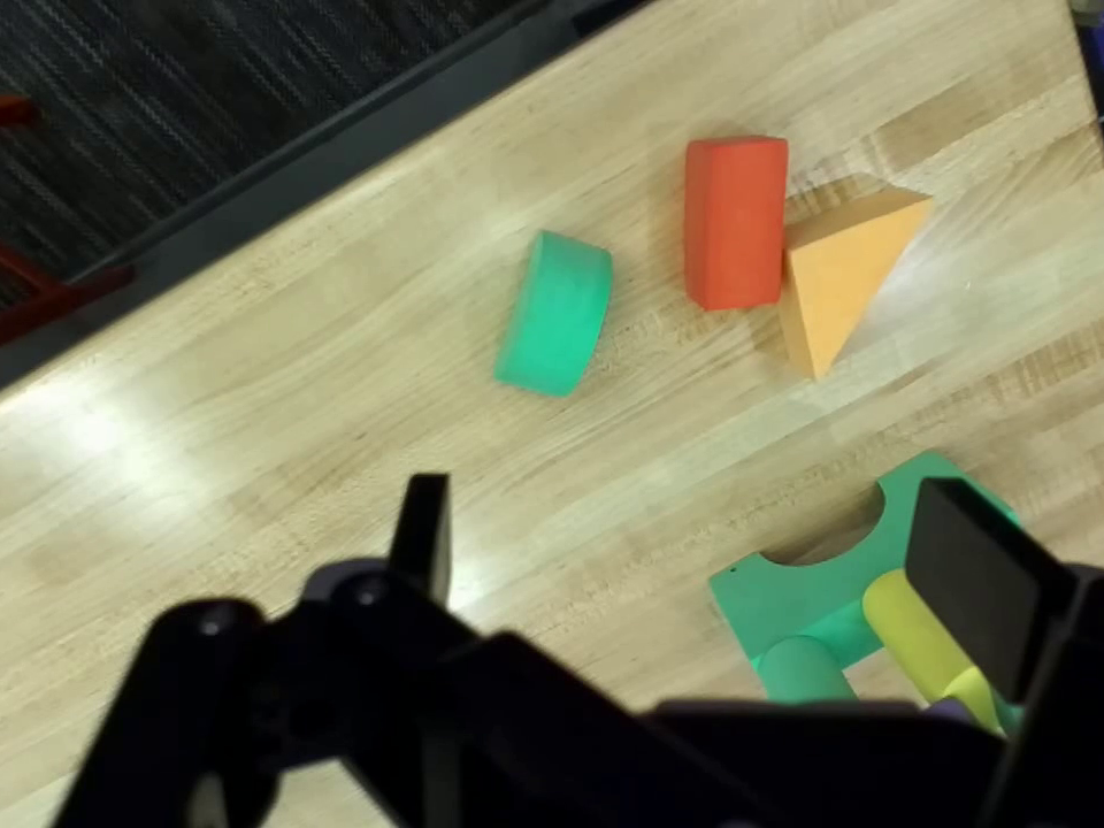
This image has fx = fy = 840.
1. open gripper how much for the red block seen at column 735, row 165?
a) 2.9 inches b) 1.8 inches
b
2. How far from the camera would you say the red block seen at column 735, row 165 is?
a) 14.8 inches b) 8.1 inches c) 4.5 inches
a
